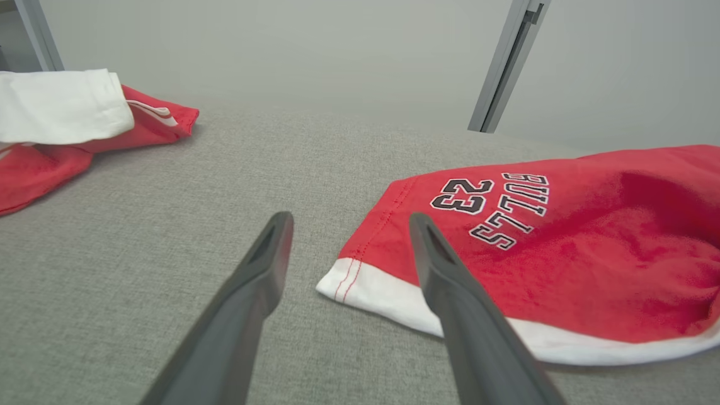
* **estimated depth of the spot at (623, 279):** 16.5 cm.
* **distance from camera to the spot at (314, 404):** 13.7 cm.
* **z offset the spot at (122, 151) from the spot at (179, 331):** 11.3 cm.
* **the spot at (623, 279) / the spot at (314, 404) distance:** 17.5 cm.
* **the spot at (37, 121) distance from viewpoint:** 21.6 cm.
